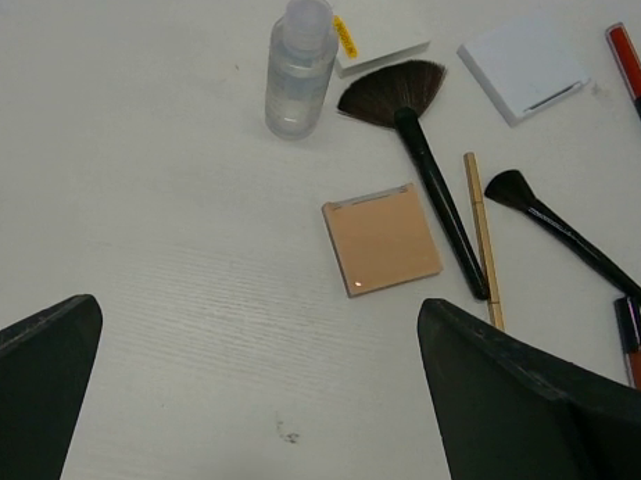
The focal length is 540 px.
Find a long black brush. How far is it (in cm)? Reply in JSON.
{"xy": [393, 95], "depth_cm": 40.0}
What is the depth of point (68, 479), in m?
0.326
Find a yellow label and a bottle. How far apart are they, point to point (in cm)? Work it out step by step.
Yellow label: at (350, 49), depth ~ 40.6 cm
Bottle: at (304, 42), depth ~ 29.6 cm
Difference in the image plane ~ 5.4 cm
Depth difference = 40.6 - 29.6 = 11.0 cm
Straight-line distance = sqrt(difference in the image plane**2 + depth difference**2) = sqrt(5.4**2 + 11.0**2) = 12.3 cm
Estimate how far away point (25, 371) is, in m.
0.108
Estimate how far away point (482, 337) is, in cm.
10.9
